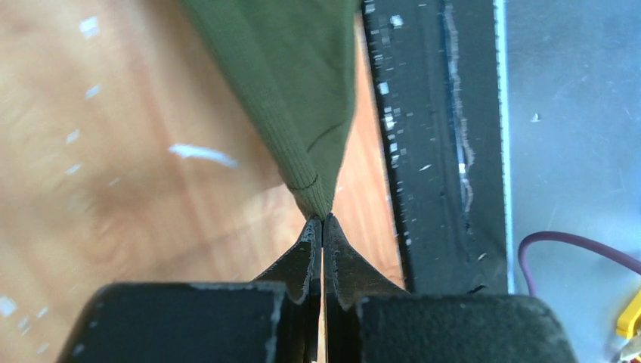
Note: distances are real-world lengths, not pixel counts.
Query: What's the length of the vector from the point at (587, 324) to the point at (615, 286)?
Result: 3.3 inches
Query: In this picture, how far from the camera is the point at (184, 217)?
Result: 6.7 inches
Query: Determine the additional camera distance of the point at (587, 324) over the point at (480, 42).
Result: 9.3 inches
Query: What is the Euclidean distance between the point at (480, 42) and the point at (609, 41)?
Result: 8.2 inches
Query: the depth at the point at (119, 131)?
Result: 5.9 inches
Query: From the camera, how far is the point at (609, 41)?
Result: 13.4 inches
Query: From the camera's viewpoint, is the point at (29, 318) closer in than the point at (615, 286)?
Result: Yes
